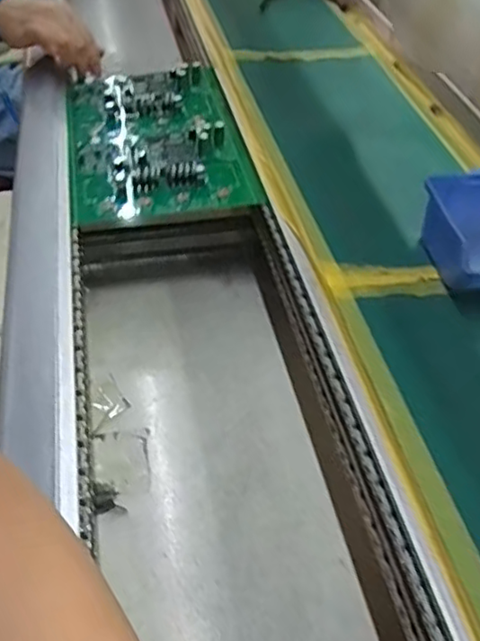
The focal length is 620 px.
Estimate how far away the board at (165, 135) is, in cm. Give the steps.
Edge pixels: (71, 194), (265, 194)
Physical size ≈ 18.8 cm
Size in pixels = 265 - 71 = 194 px
Depth = focal length × physical size / size in pixels = 620 × 18.8 / 194 = 60.1 cm
